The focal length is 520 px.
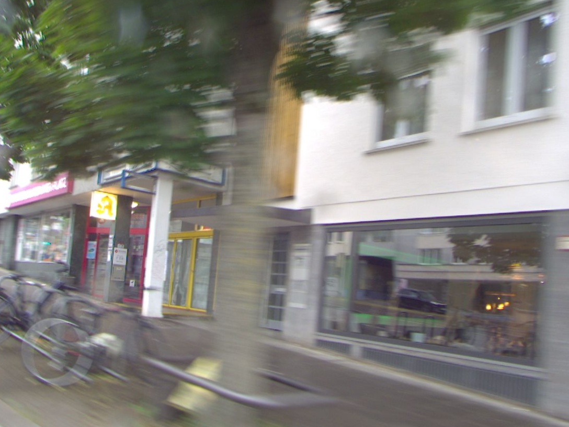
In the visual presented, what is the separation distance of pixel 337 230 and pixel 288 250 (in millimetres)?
1749

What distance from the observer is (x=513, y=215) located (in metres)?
8.04

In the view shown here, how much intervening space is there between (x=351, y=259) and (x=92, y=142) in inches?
292

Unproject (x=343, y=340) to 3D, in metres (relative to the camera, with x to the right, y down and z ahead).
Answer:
(1.13, 2.36, 9.97)

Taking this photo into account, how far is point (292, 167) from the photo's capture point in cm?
1173

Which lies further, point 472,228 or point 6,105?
point 472,228

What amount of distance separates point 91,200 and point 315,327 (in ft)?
31.4

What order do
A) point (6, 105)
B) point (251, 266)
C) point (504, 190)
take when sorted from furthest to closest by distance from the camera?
1. point (504, 190)
2. point (6, 105)
3. point (251, 266)

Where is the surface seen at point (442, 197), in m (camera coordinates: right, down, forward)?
(2.60, -0.25, 9.00)

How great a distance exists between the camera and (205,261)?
14.0 m

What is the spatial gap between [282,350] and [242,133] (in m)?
6.31

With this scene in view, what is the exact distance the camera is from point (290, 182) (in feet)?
38.4

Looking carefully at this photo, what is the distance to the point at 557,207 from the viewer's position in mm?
7689

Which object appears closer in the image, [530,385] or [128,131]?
[128,131]

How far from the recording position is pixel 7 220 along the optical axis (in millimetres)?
23375

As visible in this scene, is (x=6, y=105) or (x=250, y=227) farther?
(x=6, y=105)

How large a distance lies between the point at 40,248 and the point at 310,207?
13754 millimetres

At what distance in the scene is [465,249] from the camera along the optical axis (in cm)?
1322

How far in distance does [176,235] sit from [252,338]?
1164 cm

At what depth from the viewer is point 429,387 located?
319 inches

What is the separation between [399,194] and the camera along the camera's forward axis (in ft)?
31.6

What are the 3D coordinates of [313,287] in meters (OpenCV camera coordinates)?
(0.59, 1.48, 10.77)

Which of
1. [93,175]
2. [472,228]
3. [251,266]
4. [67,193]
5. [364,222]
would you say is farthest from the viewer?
[67,193]
